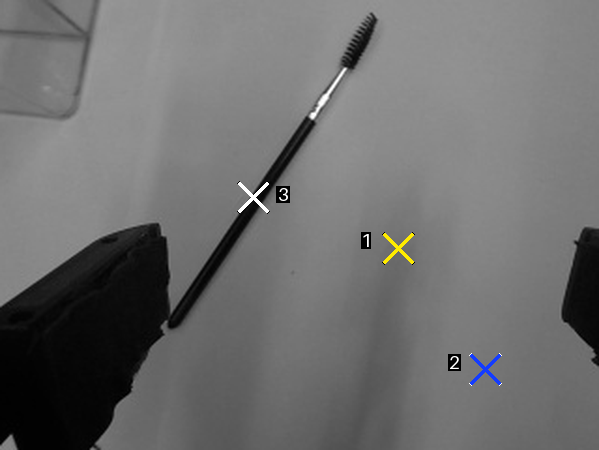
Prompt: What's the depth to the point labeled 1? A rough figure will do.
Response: About 180 mm.

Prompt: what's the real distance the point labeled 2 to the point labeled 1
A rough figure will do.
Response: About 64 mm.

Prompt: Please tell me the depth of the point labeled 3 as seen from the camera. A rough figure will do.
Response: About 191 mm.

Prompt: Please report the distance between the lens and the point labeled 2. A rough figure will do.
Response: About 168 mm.

